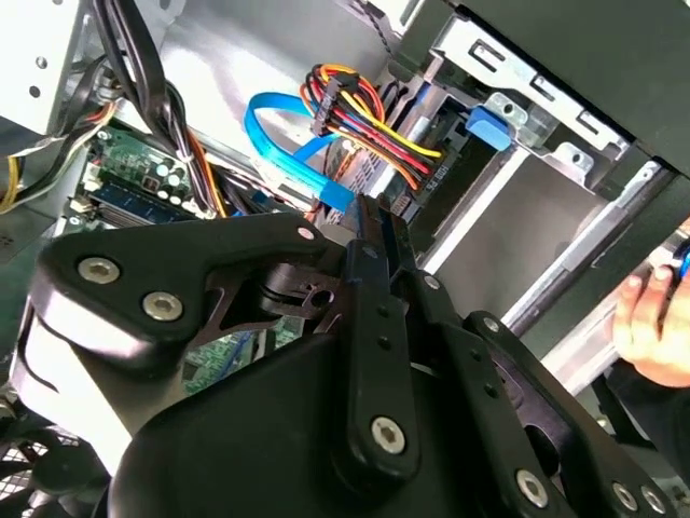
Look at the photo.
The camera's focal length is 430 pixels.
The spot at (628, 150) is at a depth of 0.15 meters.
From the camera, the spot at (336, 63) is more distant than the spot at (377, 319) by 0.20 meters.
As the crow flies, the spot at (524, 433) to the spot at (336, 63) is 0.27 meters.
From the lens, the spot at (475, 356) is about 0.10 meters away.
